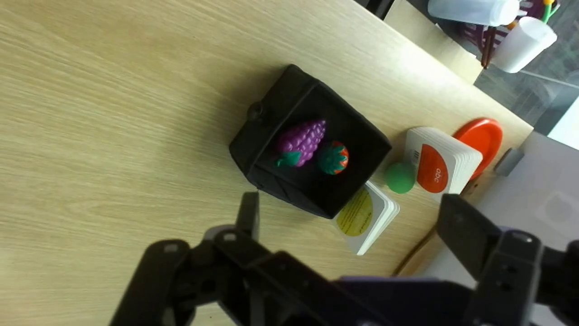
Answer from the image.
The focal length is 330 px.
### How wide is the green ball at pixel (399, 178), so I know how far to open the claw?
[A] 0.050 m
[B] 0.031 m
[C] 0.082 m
[A]

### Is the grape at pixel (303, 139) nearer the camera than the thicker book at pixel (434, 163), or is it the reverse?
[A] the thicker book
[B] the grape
[B]

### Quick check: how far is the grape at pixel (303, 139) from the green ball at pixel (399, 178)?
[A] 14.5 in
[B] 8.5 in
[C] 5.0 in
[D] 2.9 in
[B]

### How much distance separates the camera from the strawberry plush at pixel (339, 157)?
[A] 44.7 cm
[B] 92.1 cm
[A]

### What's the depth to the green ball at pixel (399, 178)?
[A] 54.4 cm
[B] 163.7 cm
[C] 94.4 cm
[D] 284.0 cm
[A]

